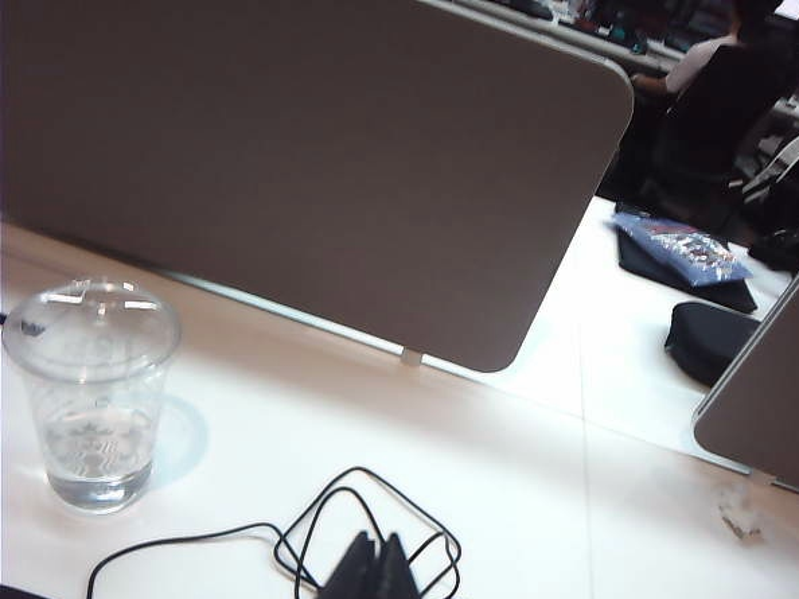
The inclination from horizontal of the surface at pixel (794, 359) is 90°.
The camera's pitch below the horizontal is 34°.
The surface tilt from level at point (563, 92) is 88°.
